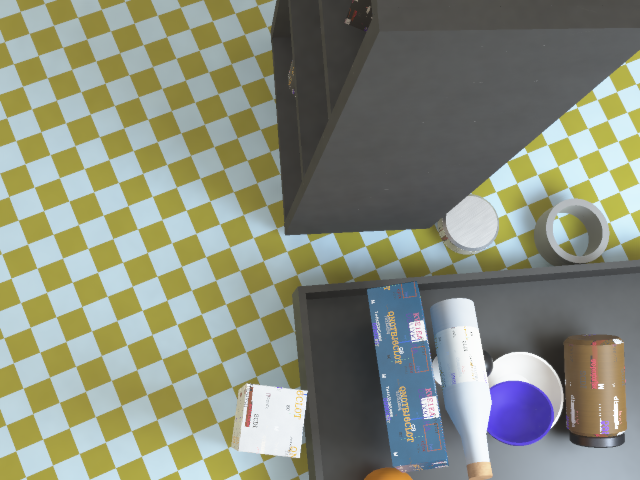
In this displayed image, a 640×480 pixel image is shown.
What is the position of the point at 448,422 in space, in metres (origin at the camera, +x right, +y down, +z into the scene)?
(0.181, 0.257, 1.251)

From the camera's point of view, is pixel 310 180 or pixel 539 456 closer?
pixel 310 180

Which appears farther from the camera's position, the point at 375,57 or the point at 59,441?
the point at 59,441

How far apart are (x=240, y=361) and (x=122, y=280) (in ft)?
0.652

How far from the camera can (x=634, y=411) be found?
1291 millimetres

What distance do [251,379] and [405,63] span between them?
662 millimetres

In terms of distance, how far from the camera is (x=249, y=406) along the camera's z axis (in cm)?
102.2

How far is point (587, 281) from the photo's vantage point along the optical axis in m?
1.322

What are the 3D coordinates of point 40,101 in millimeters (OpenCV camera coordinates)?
(-399, -198, 1269)

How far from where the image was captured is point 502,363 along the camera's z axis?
1.258 meters

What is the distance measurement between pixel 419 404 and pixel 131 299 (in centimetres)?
43.6

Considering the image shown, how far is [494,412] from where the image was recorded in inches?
48.12

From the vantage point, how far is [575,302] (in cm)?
131.3

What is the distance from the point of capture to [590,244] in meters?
1.328

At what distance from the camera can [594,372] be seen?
47.19 inches

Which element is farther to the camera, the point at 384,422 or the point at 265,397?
the point at 384,422

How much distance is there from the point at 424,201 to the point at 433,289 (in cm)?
19.7
